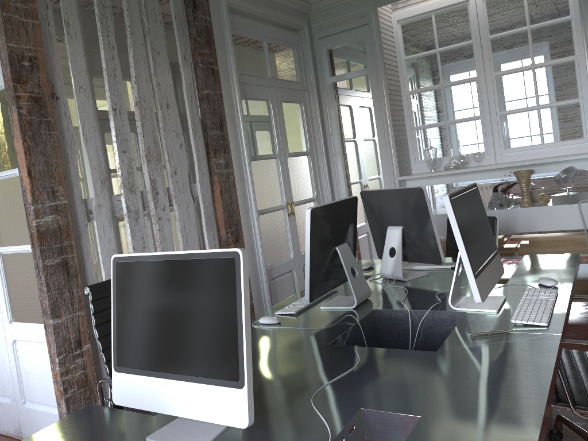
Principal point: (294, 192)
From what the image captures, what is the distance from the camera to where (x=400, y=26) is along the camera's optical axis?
4.60 metres

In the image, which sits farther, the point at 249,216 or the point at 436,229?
the point at 249,216

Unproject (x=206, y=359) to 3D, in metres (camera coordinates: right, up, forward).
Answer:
(-0.22, -0.41, 1.25)

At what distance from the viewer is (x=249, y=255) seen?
3.56 m

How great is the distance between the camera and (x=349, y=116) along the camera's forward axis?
533cm

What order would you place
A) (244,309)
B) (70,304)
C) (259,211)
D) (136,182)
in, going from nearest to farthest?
(244,309), (70,304), (136,182), (259,211)

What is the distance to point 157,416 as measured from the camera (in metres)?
1.48

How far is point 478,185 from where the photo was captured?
4.27 m

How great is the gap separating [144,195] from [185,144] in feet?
8.21

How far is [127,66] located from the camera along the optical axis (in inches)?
189

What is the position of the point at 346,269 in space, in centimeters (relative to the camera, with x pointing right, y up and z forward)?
(24, -35, 231)

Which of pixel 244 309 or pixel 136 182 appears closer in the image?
pixel 244 309

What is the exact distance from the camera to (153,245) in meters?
4.85

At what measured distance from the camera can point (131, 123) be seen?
478cm

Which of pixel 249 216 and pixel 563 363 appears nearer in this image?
pixel 563 363

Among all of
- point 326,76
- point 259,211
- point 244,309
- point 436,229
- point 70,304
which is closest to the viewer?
point 244,309

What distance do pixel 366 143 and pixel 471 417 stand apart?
14.9 ft

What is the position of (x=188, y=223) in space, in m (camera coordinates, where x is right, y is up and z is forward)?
(-0.66, -0.19, 3.15)

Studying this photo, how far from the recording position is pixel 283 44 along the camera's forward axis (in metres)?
4.33

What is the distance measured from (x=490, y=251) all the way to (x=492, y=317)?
0.34 meters

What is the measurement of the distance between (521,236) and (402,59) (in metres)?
1.85

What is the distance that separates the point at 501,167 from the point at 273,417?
11.0 feet

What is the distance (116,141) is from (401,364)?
192cm
